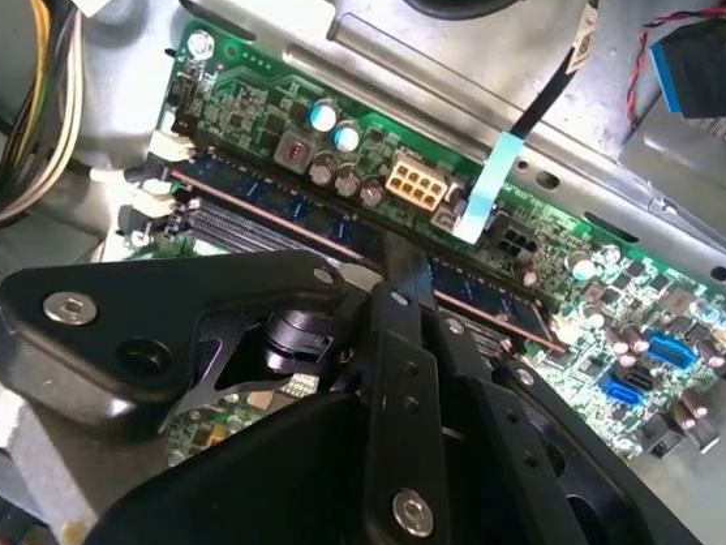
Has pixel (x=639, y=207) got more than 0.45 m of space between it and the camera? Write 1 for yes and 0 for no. 0
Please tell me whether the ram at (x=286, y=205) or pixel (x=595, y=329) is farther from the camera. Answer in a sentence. That's pixel (x=595, y=329).
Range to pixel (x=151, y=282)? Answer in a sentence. Its depth is about 0.085 m.
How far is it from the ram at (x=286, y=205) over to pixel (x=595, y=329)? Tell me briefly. roughly 0.132 m
